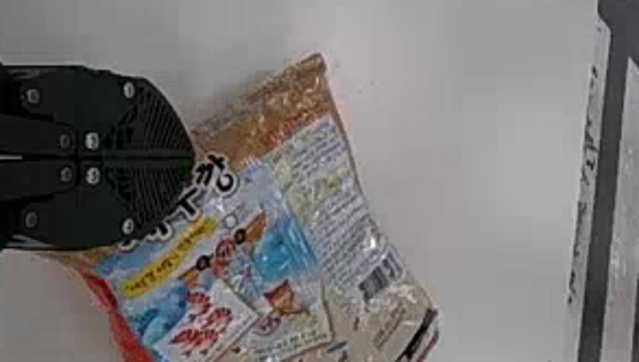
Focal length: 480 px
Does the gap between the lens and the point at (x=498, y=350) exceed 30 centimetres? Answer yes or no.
yes
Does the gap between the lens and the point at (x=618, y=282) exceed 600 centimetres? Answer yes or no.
no
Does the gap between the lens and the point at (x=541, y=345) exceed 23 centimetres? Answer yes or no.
yes
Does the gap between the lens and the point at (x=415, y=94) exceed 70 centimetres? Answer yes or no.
no
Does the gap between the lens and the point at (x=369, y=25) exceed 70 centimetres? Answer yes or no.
no
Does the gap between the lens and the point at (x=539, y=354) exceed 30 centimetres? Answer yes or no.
yes
